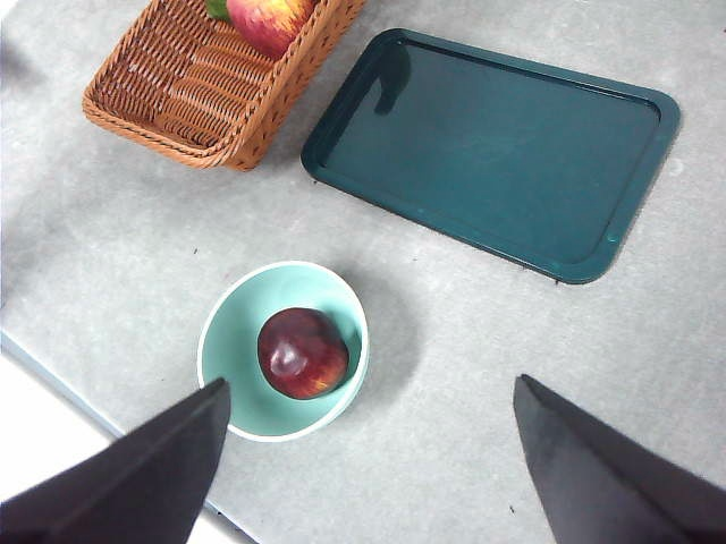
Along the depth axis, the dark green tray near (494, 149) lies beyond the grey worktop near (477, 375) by 55 millimeters.
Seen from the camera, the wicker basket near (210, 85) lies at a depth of 506 millimeters.
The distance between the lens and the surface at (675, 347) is 323 millimeters.
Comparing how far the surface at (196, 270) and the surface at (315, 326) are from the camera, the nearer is the surface at (315, 326).
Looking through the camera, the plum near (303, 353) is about 328 millimeters away.
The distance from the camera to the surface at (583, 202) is 368 millimeters.
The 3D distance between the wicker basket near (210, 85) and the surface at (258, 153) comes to 109 millimeters.
